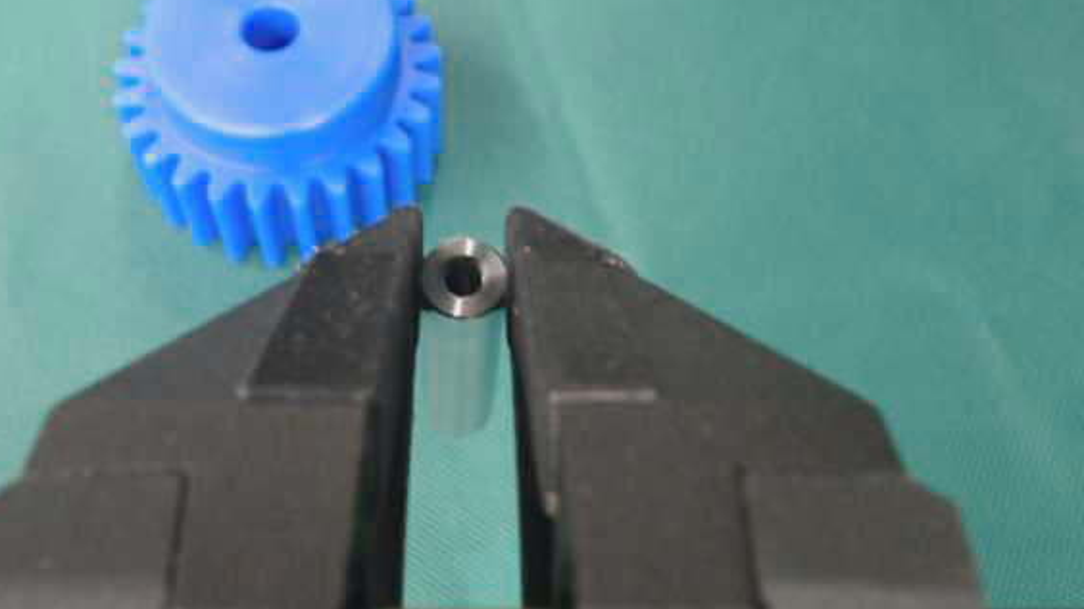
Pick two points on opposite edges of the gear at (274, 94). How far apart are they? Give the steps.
Real size ≈ 7.9 cm
Edges: (134, 164), (429, 19)
Apparent size = √((429 - 134)² + (164 - 19)²) = 329 px
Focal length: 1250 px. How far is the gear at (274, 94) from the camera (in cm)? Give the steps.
Distance from the camera = focal length × real size / apparent size = 1250 × 7.9 / 329 = 30.0 cm
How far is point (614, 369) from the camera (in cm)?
10.1
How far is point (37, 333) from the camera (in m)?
0.296
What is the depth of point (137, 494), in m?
0.081
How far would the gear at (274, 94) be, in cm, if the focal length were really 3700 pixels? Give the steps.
Distance from the camera = focal length × real size / apparent size = 3700 × 7.9 / 329 = 88.8 cm
